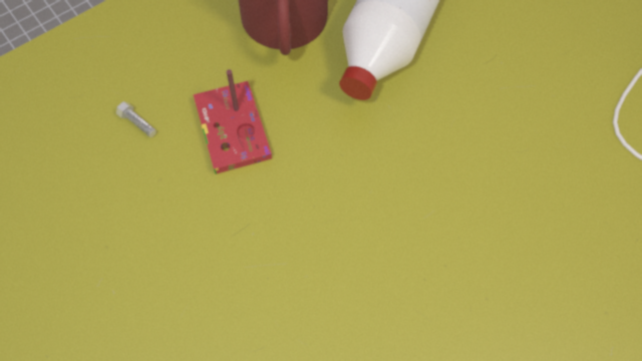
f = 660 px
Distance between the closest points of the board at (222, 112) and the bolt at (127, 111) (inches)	1.5
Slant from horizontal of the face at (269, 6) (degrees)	90
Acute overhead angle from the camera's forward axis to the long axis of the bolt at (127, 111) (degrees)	51
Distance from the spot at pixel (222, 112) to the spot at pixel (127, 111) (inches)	3.3
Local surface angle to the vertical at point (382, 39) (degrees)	55
